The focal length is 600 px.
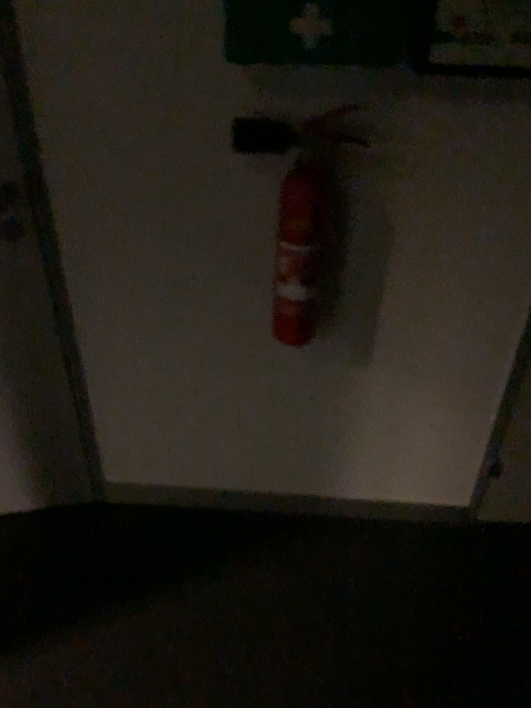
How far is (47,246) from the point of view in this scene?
55.5 inches

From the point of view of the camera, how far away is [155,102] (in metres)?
1.22

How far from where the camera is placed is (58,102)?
4.05 feet

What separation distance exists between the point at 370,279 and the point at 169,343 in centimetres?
54

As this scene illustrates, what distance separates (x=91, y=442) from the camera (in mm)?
1778

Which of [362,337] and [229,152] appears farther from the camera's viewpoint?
[362,337]

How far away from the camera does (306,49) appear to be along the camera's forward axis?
1.06m

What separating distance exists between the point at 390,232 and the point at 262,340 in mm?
423

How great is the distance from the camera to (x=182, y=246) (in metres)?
1.40

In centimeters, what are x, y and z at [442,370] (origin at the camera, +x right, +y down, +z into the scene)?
(47, 6, 158)

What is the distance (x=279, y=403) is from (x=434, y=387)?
1.38ft

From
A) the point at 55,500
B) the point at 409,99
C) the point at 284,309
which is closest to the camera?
the point at 409,99

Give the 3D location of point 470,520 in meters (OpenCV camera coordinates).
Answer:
(0.64, 0.54, 1.86)

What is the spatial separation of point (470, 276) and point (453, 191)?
222 millimetres

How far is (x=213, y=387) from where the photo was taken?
5.40 feet

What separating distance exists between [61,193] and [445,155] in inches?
33.1

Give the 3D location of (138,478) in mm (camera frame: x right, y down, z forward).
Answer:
(-391, 410, 1861)

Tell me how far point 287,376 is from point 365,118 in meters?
0.68

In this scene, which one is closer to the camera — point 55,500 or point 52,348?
point 52,348

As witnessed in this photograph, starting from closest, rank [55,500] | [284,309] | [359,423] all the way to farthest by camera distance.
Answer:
1. [284,309]
2. [359,423]
3. [55,500]

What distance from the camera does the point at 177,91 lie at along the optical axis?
1.21 m

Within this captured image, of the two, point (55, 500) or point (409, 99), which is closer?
point (409, 99)

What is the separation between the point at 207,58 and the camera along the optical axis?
1175mm
